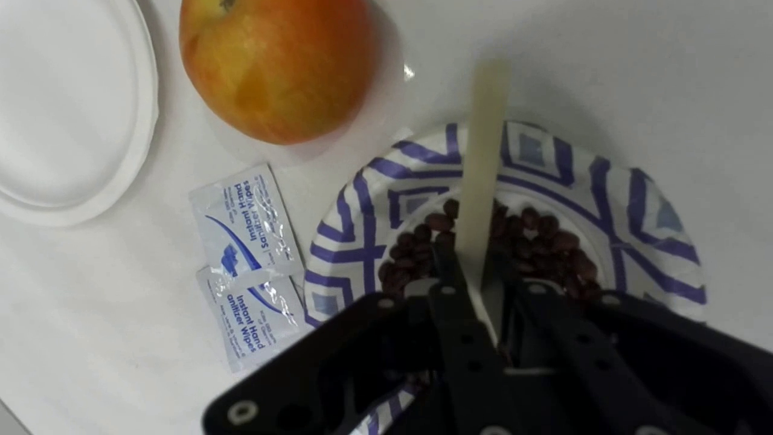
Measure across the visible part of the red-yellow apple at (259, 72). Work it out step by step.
Real size ≈ 6.8 cm
Edges: (186, 72), (373, 72)
Size in the image = 373 − 186 = 187 px
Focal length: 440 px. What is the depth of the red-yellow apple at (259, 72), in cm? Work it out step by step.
Distance from the camera = focal length × real size ÷ size in the image = 440 × 6.8 ÷ 187 = 16.0 cm
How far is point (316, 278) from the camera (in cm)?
18.8
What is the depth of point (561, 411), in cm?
8.6
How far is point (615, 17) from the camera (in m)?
0.175
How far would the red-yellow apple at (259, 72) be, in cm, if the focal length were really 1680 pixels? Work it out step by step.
Distance from the camera = focal length × real size ÷ size in the image = 1680 × 6.8 ÷ 187 = 61.1 cm
